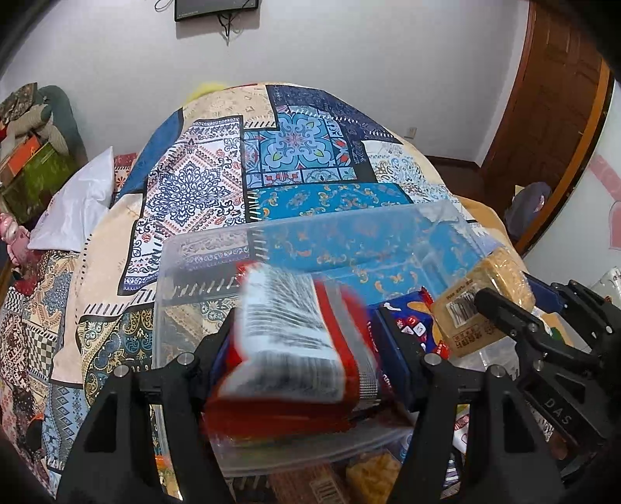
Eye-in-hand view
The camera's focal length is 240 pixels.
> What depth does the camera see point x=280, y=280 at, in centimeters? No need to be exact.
11 centimeters.
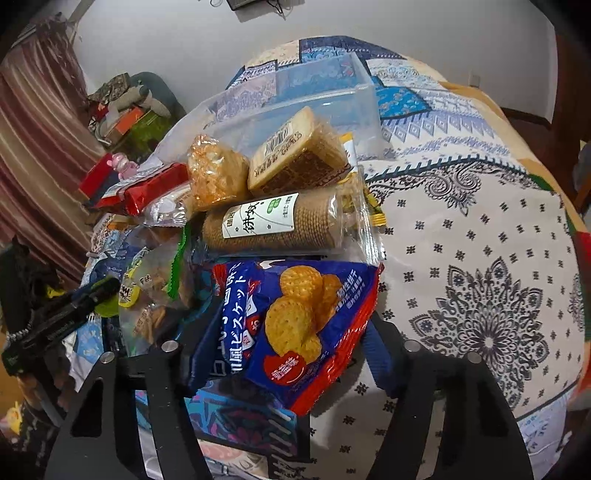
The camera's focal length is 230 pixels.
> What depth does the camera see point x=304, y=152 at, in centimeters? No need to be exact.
14 centimeters.
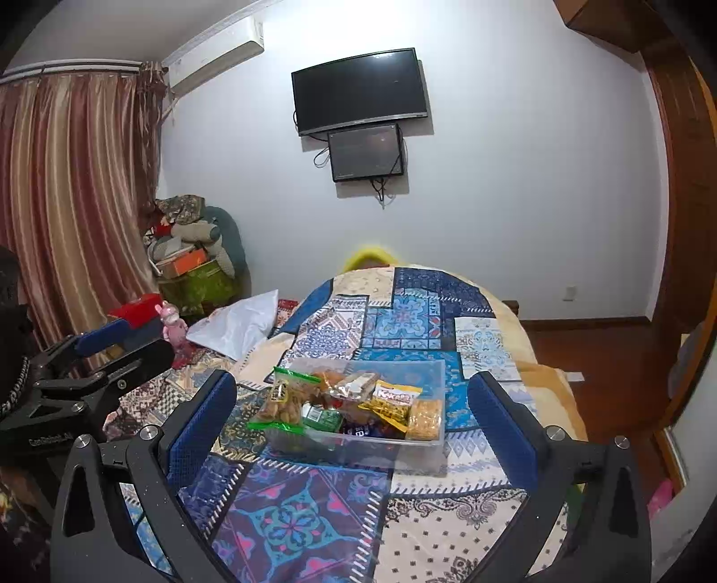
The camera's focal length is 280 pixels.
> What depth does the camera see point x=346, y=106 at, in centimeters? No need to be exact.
122 centimeters.
